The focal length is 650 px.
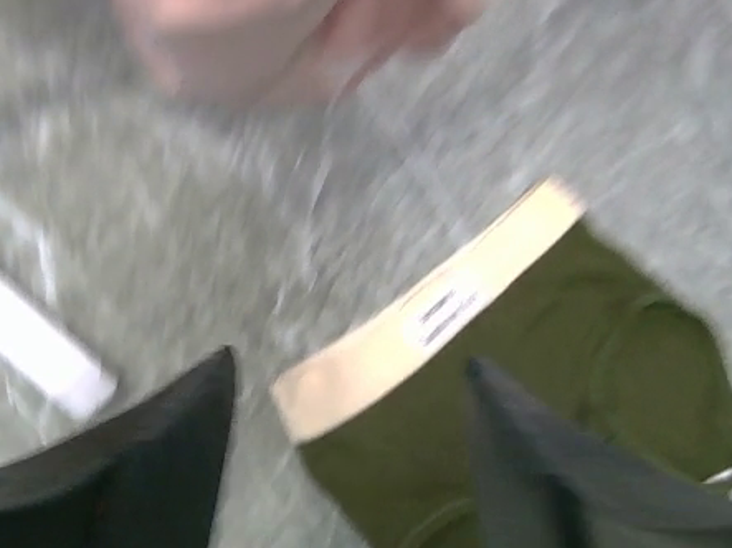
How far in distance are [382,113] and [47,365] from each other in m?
0.285

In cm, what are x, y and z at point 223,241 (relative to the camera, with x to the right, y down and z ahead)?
(-9.2, -2.1, 42.1)

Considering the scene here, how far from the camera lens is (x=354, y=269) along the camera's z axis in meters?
0.429

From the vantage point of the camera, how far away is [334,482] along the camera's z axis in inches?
14.26

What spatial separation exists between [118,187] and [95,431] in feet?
1.168

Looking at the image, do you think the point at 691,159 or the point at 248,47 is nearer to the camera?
the point at 248,47

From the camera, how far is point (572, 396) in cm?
41.7

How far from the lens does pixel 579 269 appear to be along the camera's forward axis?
454 millimetres

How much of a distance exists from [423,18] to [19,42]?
33.4cm

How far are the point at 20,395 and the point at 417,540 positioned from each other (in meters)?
0.237

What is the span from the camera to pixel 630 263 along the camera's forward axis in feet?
1.533

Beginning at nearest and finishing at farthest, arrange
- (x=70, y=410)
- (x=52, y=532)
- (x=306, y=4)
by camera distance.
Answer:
1. (x=52, y=532)
2. (x=306, y=4)
3. (x=70, y=410)

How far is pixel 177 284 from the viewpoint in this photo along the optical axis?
0.404 meters

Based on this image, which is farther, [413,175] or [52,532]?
[413,175]

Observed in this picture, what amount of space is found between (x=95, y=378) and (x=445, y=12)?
0.260 m

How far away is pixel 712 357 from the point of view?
0.446 m

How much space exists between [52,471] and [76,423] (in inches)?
12.29

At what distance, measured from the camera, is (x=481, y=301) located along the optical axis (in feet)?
1.415

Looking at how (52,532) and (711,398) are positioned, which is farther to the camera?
(711,398)

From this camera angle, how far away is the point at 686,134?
0.531m

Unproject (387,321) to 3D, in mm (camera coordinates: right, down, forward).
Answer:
(14, 30, 417)

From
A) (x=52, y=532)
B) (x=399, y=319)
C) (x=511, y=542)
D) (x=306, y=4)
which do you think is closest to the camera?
(x=52, y=532)

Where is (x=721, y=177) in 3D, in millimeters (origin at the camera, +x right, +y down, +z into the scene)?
(288, -78, 520)
